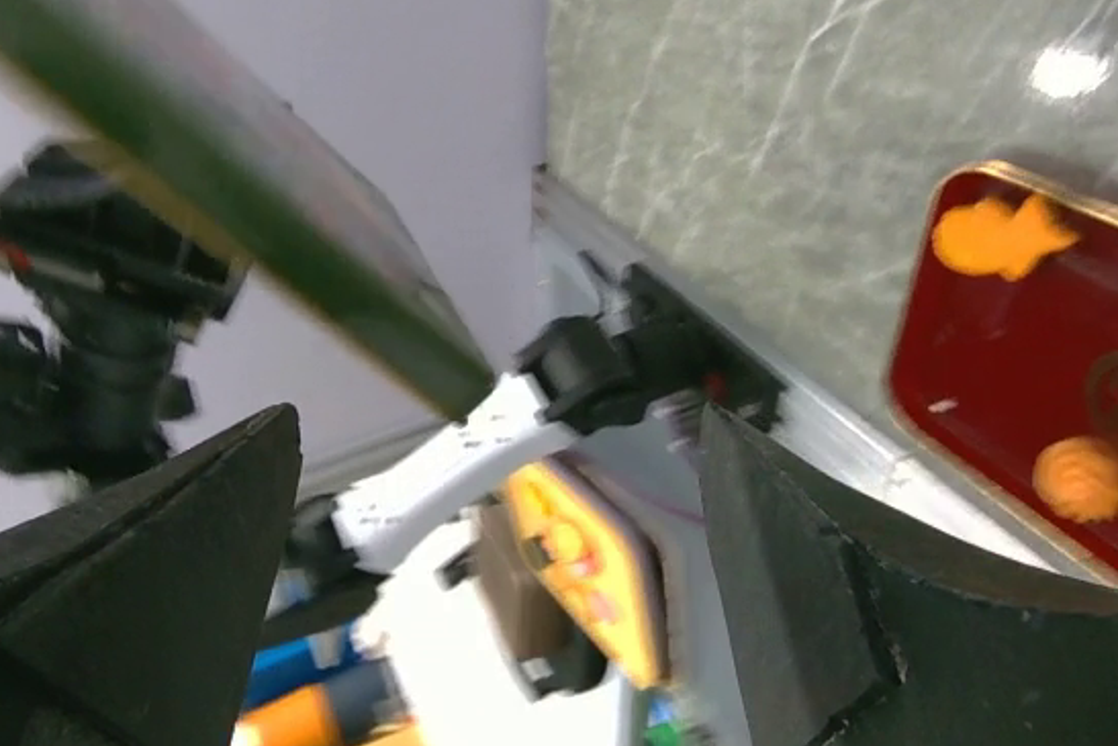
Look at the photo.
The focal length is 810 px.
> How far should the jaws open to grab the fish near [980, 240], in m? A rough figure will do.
0.04m
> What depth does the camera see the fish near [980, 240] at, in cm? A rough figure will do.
39cm
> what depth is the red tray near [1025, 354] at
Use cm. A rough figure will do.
40cm
